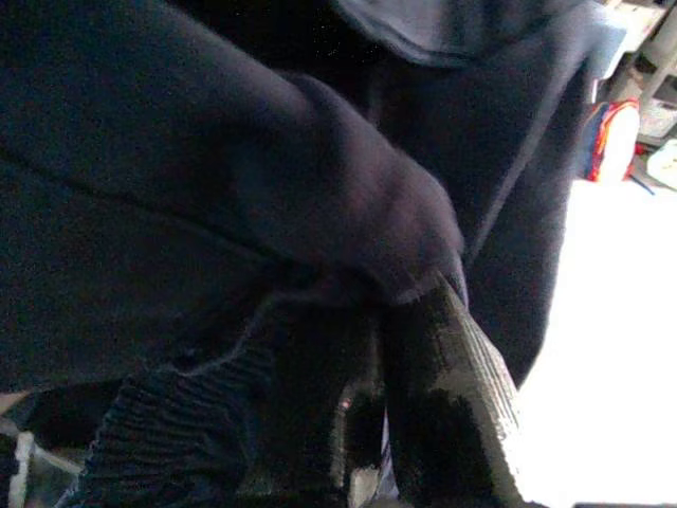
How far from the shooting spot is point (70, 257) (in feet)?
0.205

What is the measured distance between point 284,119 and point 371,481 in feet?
0.181

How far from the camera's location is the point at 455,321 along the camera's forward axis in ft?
0.212

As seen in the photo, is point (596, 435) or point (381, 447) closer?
point (381, 447)

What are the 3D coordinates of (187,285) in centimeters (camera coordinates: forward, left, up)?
(7.0, 2.4, -0.6)

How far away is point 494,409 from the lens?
5.7 cm

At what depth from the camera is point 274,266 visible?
6.8 centimetres

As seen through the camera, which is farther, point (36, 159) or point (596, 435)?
point (596, 435)

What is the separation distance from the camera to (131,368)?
0.250 feet

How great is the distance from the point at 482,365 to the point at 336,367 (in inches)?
0.81

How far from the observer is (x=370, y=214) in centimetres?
6.2

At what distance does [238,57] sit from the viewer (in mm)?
60

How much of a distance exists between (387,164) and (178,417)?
0.273 ft

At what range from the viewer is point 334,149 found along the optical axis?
0.060 m

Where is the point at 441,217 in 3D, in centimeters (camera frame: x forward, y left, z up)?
(7.0, -1.7, 0.5)

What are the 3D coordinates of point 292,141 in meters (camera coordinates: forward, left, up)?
(0.060, 0.006, 0.014)

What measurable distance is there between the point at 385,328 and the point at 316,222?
20mm

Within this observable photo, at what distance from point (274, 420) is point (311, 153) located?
0.037 meters

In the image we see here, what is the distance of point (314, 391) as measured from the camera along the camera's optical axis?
60 millimetres
